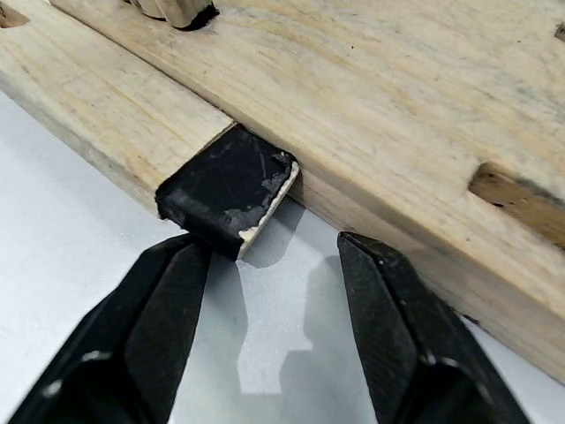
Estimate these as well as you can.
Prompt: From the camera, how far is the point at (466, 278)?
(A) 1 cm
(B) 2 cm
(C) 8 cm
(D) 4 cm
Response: C

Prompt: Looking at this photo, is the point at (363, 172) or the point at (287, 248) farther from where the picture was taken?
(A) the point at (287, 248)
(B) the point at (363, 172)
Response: A

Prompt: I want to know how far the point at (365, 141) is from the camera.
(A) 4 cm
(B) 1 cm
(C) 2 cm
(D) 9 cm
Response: D

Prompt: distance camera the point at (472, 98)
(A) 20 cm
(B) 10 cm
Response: B

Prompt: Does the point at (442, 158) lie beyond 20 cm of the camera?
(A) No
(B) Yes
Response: A

